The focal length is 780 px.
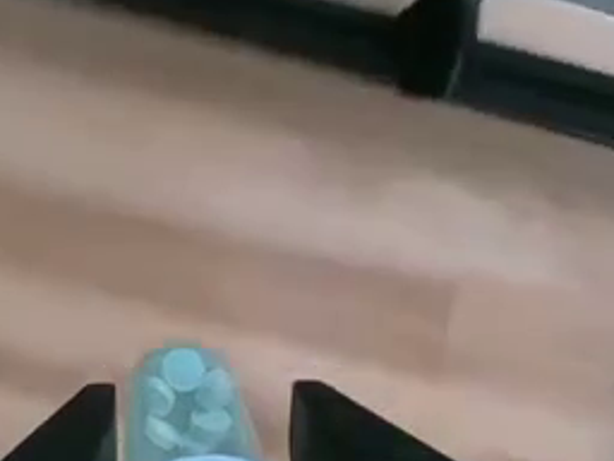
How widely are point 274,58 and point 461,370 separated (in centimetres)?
13.6

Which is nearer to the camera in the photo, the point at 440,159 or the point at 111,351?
the point at 111,351

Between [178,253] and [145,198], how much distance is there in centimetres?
2.3

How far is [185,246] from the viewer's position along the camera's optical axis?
27.9cm

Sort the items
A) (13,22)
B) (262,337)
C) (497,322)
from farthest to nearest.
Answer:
(497,322)
(262,337)
(13,22)

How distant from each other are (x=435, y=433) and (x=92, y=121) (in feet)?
0.57

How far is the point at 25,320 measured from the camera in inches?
10.47

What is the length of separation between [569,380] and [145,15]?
0.21 meters

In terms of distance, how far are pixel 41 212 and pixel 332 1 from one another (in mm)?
123

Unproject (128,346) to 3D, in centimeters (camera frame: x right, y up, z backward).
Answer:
(-6.5, -4.3, -27.6)

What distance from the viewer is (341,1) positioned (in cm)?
27.9

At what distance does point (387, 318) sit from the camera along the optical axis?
0.985ft

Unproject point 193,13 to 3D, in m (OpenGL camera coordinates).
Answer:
(-0.039, 0.073, -0.264)

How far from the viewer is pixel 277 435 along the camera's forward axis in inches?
11.54

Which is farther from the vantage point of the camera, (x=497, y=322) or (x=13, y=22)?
(x=497, y=322)

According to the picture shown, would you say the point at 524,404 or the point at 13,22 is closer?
the point at 13,22

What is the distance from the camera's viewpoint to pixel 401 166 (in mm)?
297

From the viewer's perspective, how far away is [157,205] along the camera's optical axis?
0.28 metres

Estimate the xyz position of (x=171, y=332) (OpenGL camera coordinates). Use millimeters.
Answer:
(-50, -37, -280)

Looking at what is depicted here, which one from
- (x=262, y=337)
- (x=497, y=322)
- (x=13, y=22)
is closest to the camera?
(x=13, y=22)

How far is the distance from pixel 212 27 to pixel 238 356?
0.12 meters

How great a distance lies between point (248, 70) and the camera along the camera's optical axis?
11.02 inches

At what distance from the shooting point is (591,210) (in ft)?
1.04
